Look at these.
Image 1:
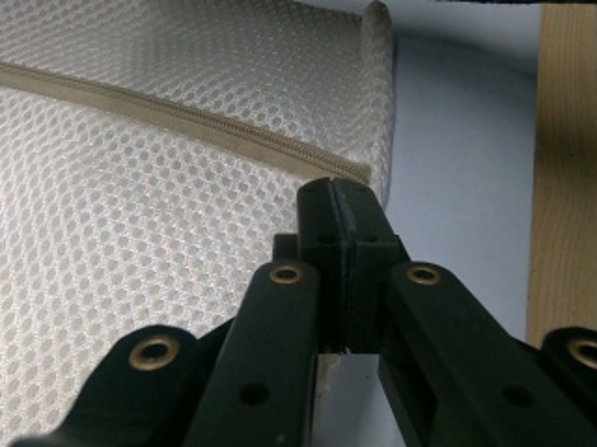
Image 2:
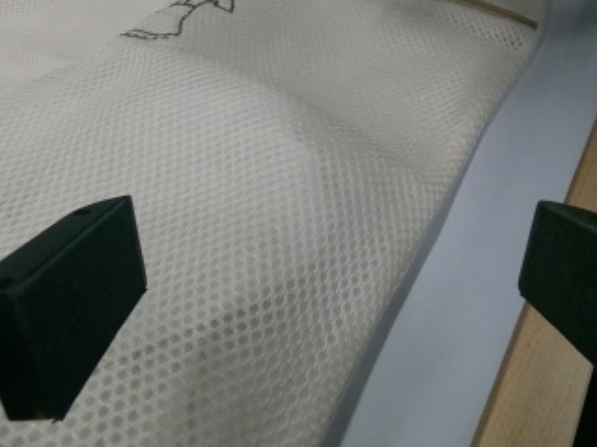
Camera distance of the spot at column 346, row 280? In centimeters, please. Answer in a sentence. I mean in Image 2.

The photo places the spot at column 346, row 280 at a depth of 14.5cm.

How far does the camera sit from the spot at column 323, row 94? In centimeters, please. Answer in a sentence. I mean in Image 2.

Looking through the camera, the spot at column 323, row 94 is about 21.4cm away.

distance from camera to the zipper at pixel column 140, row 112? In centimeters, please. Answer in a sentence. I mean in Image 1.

From where the picture was taken, the zipper at pixel column 140, row 112 is about 12.4cm away.

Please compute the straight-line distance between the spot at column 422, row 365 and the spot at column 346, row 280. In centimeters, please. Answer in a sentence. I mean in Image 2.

The distance from the spot at column 422, row 365 to the spot at column 346, row 280 is 4.1cm.

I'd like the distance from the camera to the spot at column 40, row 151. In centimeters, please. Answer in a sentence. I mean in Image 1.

The camera is separated from the spot at column 40, row 151 by 12.1cm.

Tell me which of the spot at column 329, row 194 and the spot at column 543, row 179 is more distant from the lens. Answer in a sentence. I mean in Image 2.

Between the spot at column 329, row 194 and the spot at column 543, row 179, the object deeper in the scene is the spot at column 543, row 179.

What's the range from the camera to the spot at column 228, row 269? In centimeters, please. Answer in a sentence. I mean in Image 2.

Relative to the camera, the spot at column 228, row 269 sits at a depth of 14.5cm.

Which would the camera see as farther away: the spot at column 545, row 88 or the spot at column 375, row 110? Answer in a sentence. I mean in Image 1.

Measured from the camera, the farther of the spot at column 545, row 88 and the spot at column 375, row 110 is the spot at column 545, row 88.

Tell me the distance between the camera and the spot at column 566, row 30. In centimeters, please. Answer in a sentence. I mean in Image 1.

The spot at column 566, row 30 is at a depth of 17.3cm.

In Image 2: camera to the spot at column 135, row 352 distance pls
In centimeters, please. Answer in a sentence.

Looking through the camera, the spot at column 135, row 352 is about 13.2cm away.

